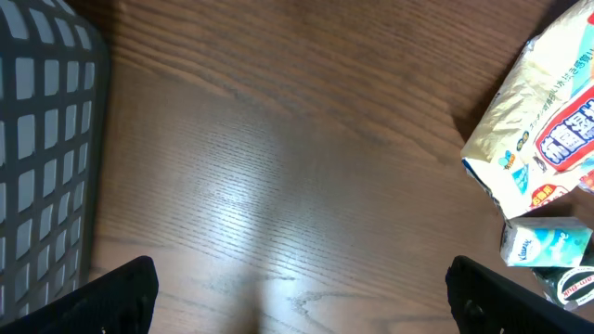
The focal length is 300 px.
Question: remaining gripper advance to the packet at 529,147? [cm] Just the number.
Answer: 18.3

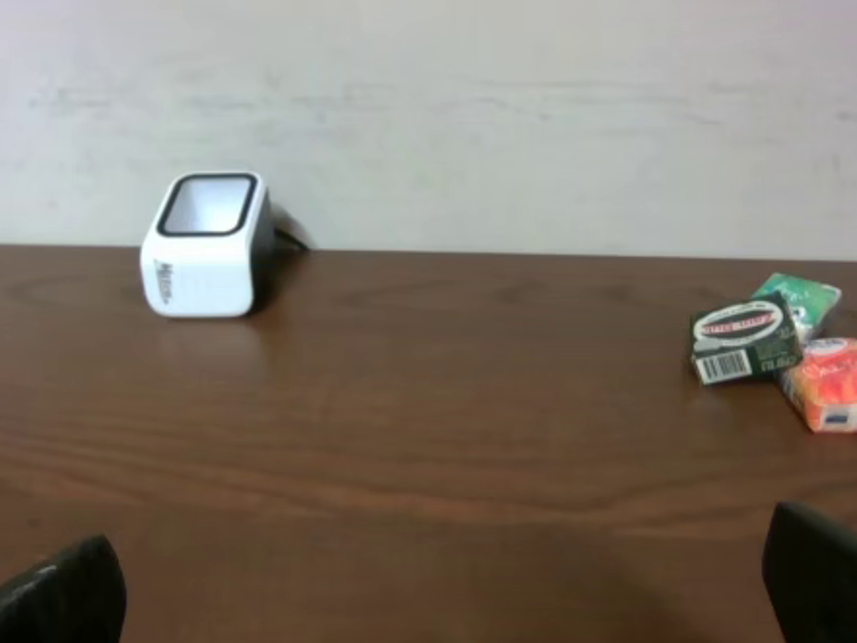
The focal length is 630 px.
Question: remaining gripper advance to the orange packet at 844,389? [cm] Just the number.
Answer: 25.5

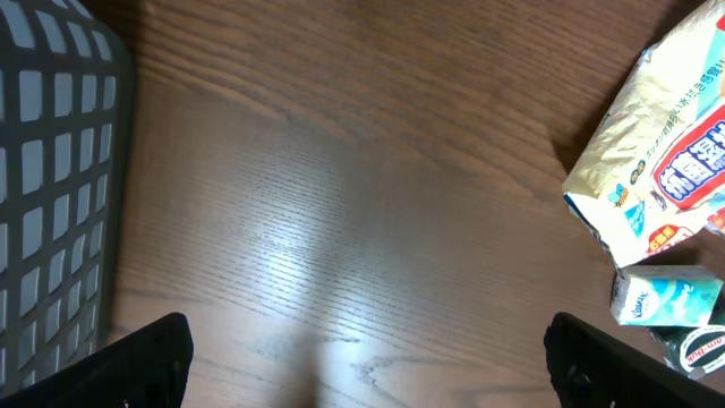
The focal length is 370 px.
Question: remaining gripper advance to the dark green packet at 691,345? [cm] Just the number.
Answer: 18.0

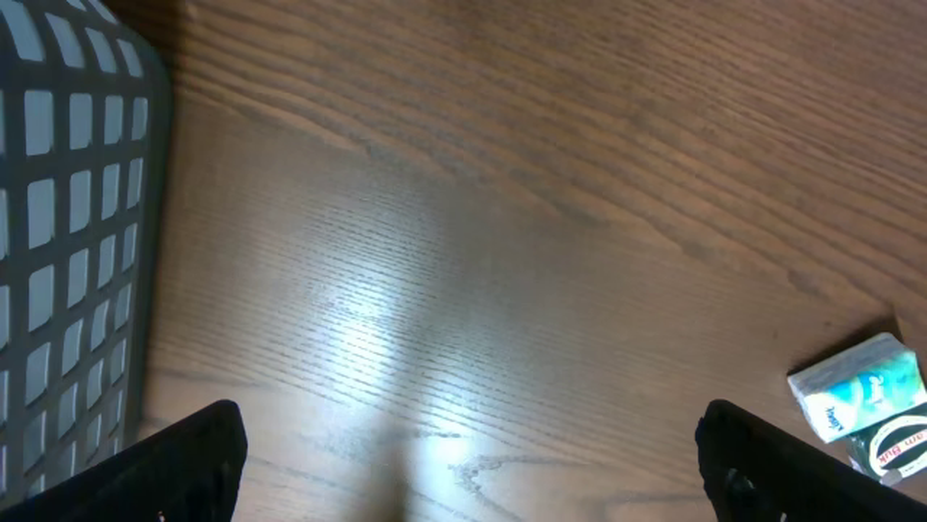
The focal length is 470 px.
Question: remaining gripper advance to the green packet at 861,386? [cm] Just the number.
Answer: 18.3

